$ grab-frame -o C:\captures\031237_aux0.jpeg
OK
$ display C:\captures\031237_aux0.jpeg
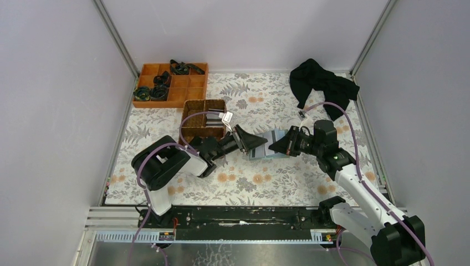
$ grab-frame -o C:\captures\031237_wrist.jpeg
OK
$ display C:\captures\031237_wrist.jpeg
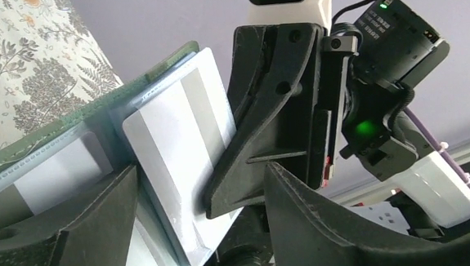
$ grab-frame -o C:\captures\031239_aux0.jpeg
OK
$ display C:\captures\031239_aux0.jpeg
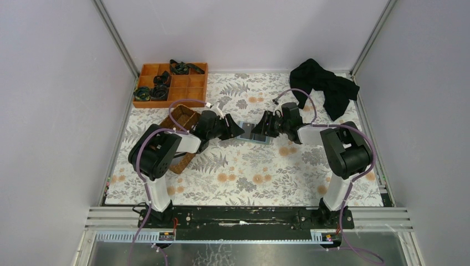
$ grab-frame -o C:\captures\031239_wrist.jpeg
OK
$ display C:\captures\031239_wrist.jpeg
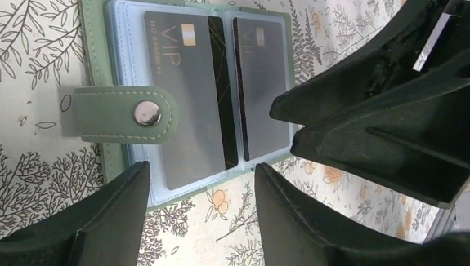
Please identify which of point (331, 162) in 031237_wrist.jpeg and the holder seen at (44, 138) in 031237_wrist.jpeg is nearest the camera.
The holder seen at (44, 138) in 031237_wrist.jpeg, it seems.
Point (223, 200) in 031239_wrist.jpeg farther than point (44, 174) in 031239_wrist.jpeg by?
I'd say 8.0 cm.
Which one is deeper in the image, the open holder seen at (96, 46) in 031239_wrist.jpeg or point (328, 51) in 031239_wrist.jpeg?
I'd go with point (328, 51) in 031239_wrist.jpeg.
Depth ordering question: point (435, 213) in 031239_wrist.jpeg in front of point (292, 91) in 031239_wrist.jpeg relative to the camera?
No
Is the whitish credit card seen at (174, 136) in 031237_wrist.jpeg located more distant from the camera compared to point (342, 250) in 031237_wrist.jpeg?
Yes
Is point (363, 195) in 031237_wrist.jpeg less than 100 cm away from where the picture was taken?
Yes
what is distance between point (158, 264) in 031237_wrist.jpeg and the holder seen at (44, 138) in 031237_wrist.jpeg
roughly 7.9 cm
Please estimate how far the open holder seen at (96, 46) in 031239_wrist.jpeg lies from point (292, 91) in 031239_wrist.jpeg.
About 11.3 cm apart.
